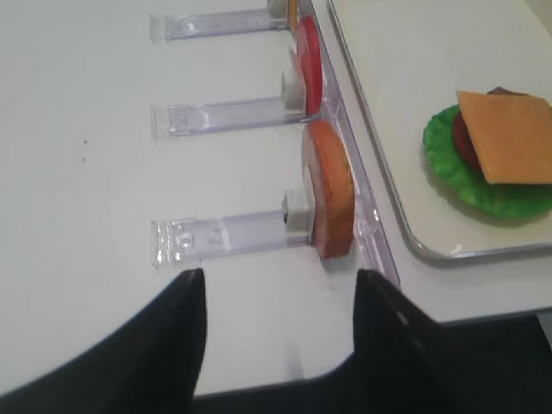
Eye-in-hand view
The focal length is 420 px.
**Quick sanity check: is the outer cheese slice located at x=509, y=127 closer than 0.5 m to the end effector tips?**
Yes.

